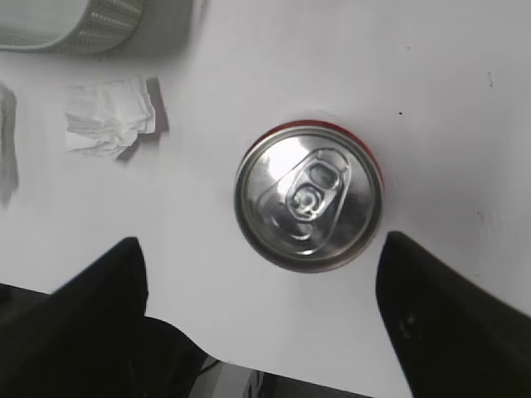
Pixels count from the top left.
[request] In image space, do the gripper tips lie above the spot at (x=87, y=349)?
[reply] Yes.
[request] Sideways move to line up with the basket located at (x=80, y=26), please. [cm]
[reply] Relative to the jaws, the side-to-side position of the basket is 9.1cm left.
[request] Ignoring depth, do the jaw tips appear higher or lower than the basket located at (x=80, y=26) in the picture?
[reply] In the picture, the jaw tips appear lower than the basket located at (x=80, y=26).
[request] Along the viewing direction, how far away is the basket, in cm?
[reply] The depth of the basket is 21.1cm.
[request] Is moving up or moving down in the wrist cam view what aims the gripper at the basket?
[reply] In the camera picture, the vertical way to aim at the basket is up.
